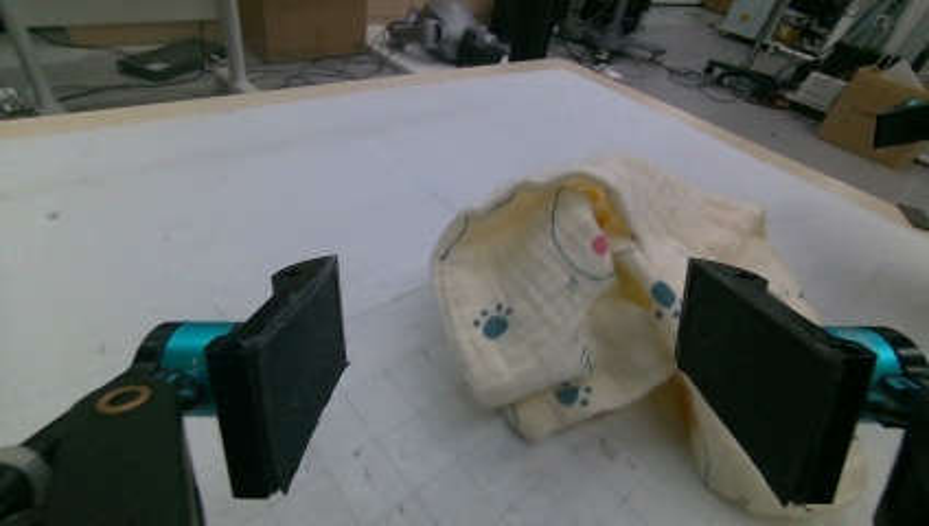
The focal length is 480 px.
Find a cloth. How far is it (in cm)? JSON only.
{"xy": [559, 259], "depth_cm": 17.7}
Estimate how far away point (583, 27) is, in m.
3.309
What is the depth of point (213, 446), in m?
0.163
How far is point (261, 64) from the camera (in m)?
2.138
